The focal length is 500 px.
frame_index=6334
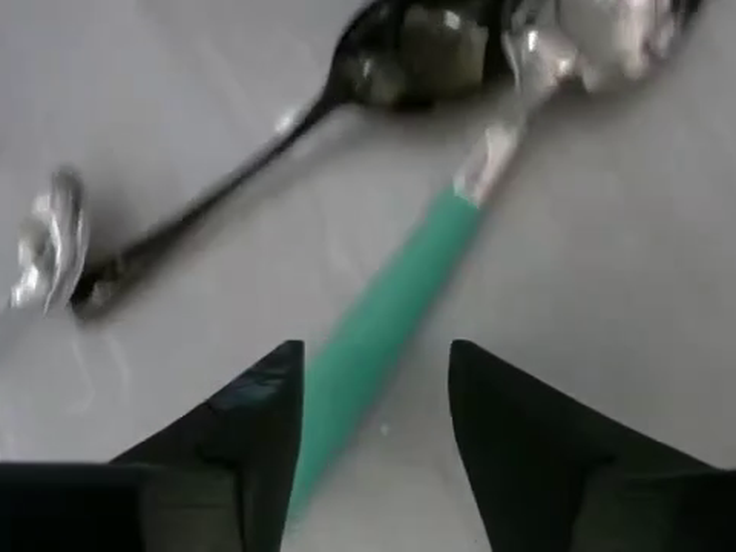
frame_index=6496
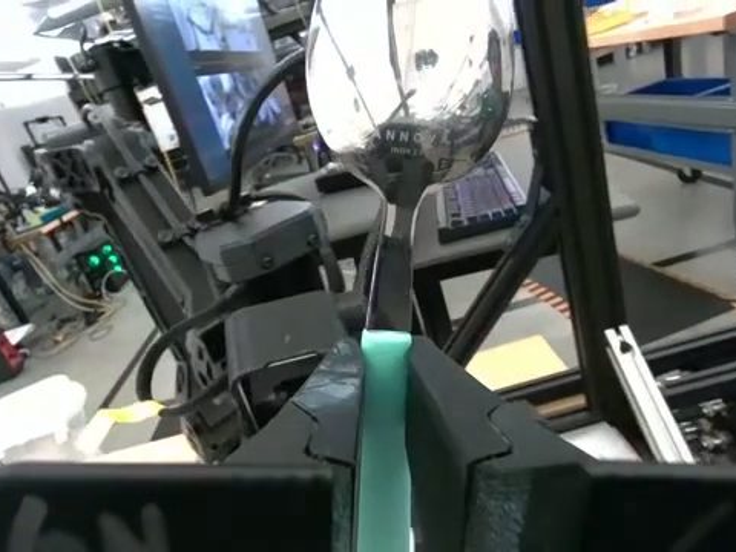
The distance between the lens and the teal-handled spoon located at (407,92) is 8.5 cm.
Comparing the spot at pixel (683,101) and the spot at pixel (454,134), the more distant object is the spot at pixel (683,101).
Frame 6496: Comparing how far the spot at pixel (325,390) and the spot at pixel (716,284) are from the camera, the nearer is the spot at pixel (325,390).
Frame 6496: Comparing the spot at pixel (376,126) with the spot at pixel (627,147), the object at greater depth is the spot at pixel (627,147).
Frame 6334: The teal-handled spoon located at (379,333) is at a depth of 13.0 cm.
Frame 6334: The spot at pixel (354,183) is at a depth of 14.2 cm.
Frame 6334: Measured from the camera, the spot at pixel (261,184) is 15.1 cm away.
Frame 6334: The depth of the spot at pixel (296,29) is 15.2 cm.
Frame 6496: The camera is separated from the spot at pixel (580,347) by 46.7 cm.
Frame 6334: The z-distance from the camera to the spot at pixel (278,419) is 7.6 cm.
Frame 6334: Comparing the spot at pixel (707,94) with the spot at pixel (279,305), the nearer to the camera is the spot at pixel (707,94).
